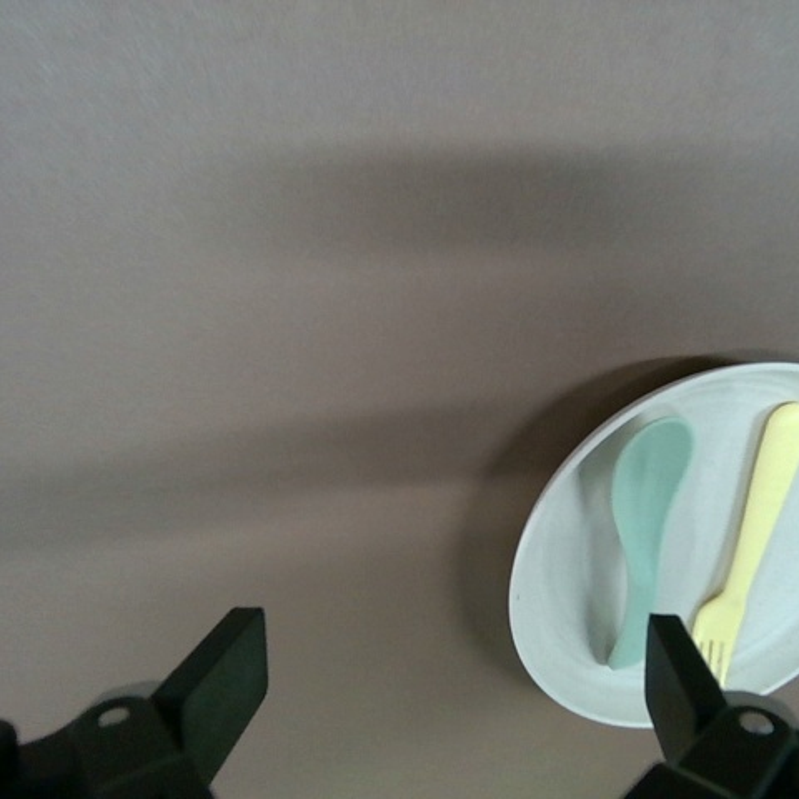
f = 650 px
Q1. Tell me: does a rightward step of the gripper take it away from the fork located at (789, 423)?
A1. no

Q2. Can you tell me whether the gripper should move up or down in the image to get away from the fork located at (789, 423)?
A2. down

